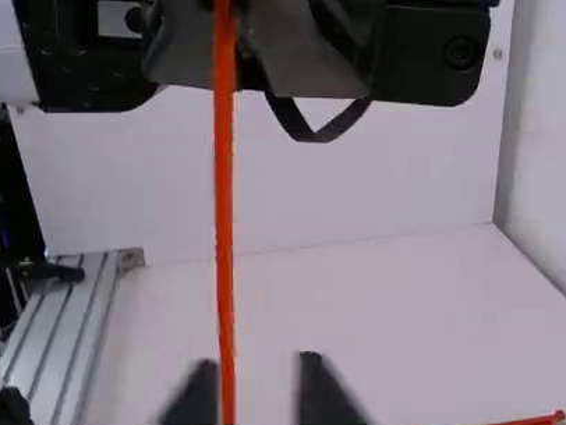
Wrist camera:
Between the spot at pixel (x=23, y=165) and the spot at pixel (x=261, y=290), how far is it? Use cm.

42.3

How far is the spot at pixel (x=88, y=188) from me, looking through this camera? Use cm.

86.7

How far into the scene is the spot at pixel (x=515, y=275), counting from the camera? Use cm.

86.2

